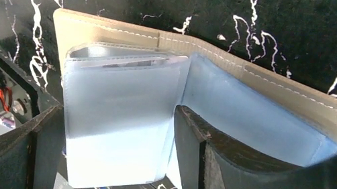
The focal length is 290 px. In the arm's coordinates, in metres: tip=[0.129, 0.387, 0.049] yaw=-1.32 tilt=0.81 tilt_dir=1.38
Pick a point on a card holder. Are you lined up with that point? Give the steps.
Card holder: at (277, 97)
Spot straight below the gripper: (118, 111)
Offset right in the image ~ 0.063 m
Offset up in the image ~ 0.022 m
Image right, in the arm's axes = (cos(yaw), sin(yaw)) = (cos(-1.32), sin(-1.32)) = (0.248, -0.969)
Image up, in the arm's axes = (-sin(yaw), cos(yaw)) = (0.969, 0.248)
Move = offset right * image right + offset up * image up = 0.063 * (0.248, -0.969) + 0.022 * (0.969, 0.248) = (0.037, -0.056) m
Target = tip + move = (0.129, 0.387) + (0.037, -0.056) = (0.166, 0.331) m
Distance to move = sqrt(0.037**2 + (-0.056)**2) = 0.067 m
Lined up (within 0.02 m)? 0.067 >= 0.02, so no
